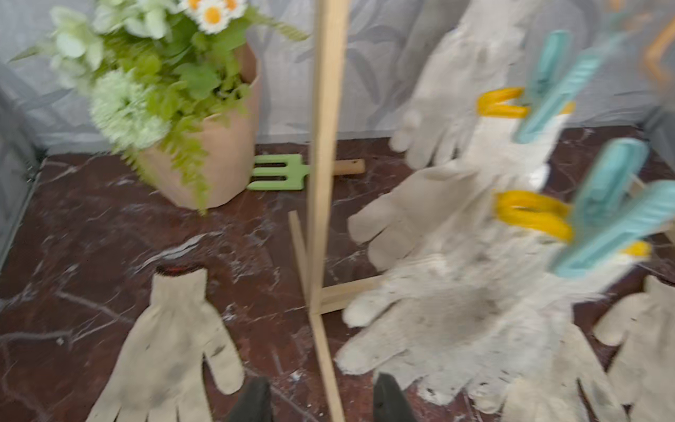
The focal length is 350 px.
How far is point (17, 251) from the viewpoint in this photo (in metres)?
0.458

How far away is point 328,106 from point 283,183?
0.369 m

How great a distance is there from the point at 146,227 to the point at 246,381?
0.250 meters

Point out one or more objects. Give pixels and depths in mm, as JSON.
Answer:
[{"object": "rack post", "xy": [323, 96], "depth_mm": 201}]

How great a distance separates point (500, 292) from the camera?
0.633ft

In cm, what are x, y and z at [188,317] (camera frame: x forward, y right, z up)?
(43.4, -18.3, -12.1)

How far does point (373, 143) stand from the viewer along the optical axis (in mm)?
643

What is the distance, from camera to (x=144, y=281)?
1.506 ft

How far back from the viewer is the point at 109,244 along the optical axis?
1.575ft

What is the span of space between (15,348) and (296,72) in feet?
1.642

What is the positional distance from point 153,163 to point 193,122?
76 millimetres

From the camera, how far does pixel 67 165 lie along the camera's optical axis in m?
0.541

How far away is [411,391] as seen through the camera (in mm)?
428

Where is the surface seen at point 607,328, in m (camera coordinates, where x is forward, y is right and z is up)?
(0.494, 0.354, -0.143)

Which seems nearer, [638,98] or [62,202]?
[62,202]

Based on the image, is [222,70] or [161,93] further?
[222,70]

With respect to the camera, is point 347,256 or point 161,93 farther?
point 347,256

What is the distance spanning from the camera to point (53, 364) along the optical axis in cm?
39.5
